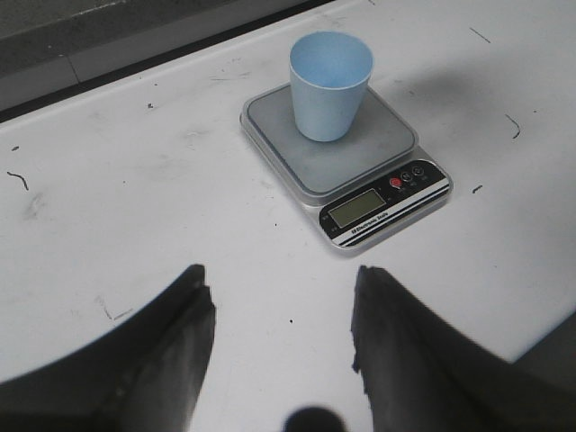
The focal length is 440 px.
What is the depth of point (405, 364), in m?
0.089
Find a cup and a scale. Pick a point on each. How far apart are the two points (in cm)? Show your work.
Cup: pixel (330, 62), depth: about 42.3 cm
Scale: pixel (364, 184), depth: about 43.0 cm
Gap across the image: about 12.2 cm
Depth gap = 43.0 - 42.3 = 0.7 cm
Straight-line distance = sqrt(gap across the image^2 + depth gap^2) = sqrt(12.2^2 + 0.7^2) = 12.2 cm
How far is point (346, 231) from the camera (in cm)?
40.4
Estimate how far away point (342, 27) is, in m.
0.611
